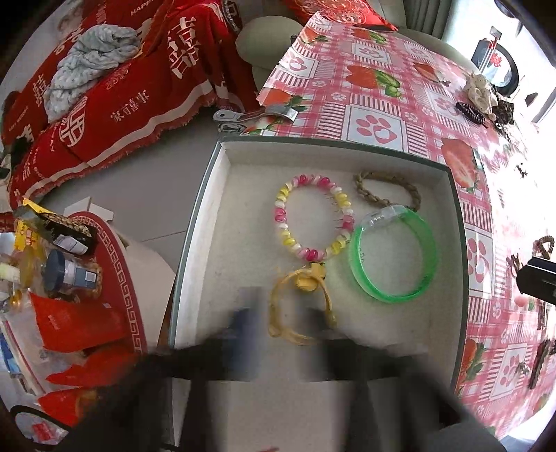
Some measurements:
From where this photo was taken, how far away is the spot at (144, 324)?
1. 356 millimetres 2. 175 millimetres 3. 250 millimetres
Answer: 1
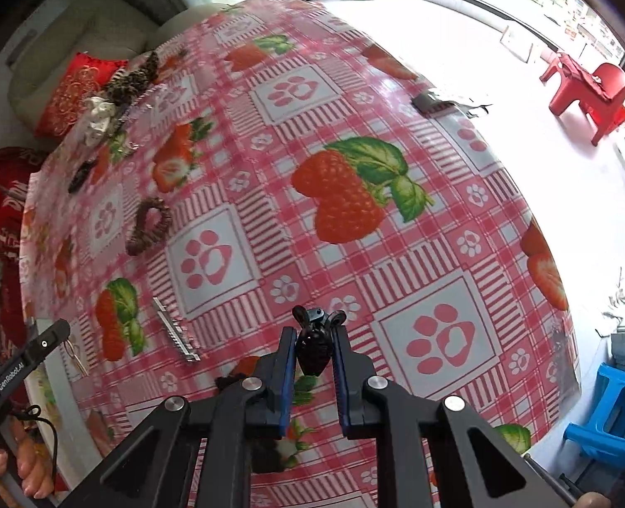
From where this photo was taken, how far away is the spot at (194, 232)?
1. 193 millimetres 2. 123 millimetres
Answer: 1
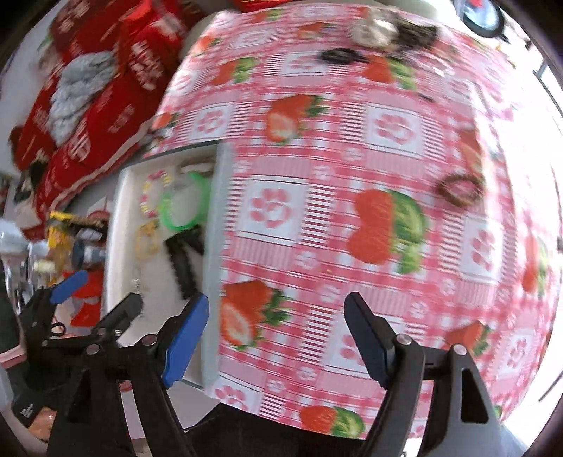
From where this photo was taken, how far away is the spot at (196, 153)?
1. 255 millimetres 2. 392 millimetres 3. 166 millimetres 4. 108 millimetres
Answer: 1
